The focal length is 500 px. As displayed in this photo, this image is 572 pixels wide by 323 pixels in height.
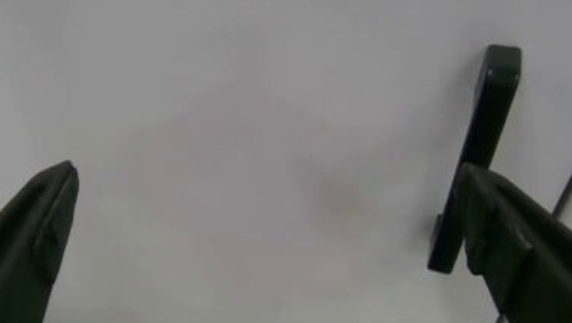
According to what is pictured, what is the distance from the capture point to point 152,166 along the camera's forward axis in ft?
0.950

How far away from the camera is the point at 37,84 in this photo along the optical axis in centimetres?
28.5

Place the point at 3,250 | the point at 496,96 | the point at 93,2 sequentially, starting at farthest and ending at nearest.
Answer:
the point at 93,2
the point at 496,96
the point at 3,250

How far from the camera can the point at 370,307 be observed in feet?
0.919

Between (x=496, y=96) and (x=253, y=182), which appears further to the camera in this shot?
(x=253, y=182)

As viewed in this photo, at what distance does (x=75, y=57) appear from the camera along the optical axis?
263 mm

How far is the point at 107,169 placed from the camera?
30.8 cm

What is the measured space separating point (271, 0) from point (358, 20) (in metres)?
0.037

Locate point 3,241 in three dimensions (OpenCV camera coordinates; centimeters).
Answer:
(-5.3, 1.5, 8.6)

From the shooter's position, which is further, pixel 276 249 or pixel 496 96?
pixel 276 249

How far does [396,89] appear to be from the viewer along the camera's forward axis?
8.20 inches

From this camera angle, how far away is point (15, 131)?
32.0cm

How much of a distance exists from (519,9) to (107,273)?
1.083ft

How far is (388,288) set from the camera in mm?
268

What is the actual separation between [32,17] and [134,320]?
0.257 metres

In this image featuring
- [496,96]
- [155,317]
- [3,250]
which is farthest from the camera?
[155,317]

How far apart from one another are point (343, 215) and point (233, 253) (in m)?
0.085

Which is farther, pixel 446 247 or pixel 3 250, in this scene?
pixel 446 247

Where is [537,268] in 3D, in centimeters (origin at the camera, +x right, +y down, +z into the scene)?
(4.5, 2.0, 9.4)

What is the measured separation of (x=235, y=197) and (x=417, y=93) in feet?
0.385

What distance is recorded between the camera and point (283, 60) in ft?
0.721

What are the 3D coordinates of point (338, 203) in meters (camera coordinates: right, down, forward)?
(0.025, 0.021, 0.251)

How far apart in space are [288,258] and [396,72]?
12.9cm
